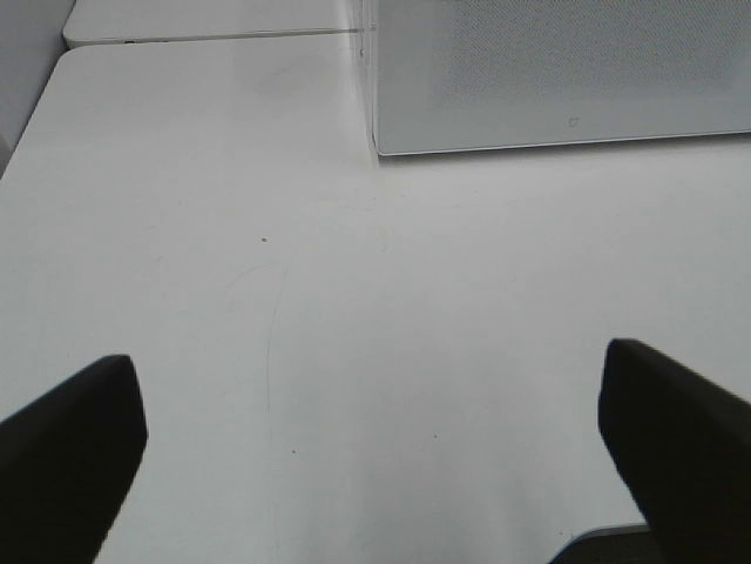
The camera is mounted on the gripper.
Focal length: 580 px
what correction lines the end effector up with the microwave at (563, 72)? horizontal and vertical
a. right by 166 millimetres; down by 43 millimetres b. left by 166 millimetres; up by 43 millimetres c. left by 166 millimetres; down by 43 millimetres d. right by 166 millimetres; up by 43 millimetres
d

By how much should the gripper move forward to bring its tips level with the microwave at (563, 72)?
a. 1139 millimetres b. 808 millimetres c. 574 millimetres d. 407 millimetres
d

